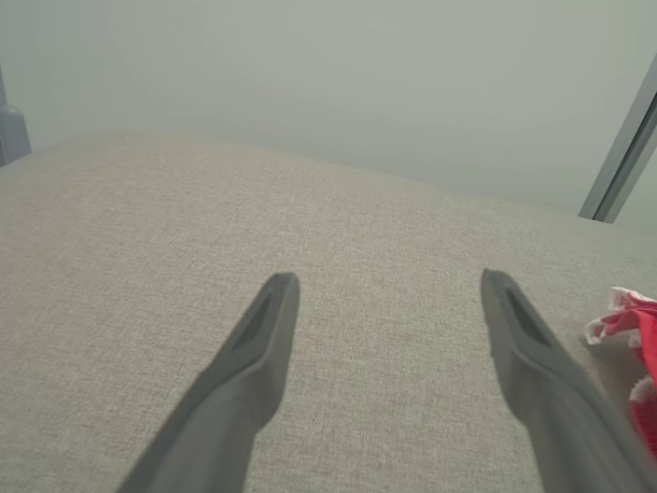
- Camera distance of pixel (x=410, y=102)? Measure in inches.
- 27.5 in
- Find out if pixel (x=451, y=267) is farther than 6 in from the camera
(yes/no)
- yes
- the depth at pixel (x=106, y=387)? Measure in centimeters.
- 21.8 cm
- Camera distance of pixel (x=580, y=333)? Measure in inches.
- 10.7 in
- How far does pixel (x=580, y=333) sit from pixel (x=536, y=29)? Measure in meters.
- 0.520 m
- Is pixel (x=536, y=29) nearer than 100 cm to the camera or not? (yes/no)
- yes
